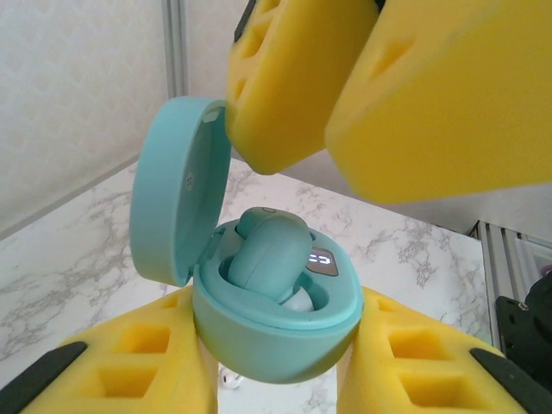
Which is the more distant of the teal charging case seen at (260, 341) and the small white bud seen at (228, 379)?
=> the small white bud
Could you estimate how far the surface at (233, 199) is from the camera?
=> about 65.1 cm
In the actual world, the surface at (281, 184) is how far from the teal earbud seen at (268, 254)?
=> about 64.0 cm
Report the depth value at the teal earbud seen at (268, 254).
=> about 7.6 cm
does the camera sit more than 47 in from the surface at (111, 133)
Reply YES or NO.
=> NO
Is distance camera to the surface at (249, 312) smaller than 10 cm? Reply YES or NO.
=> YES
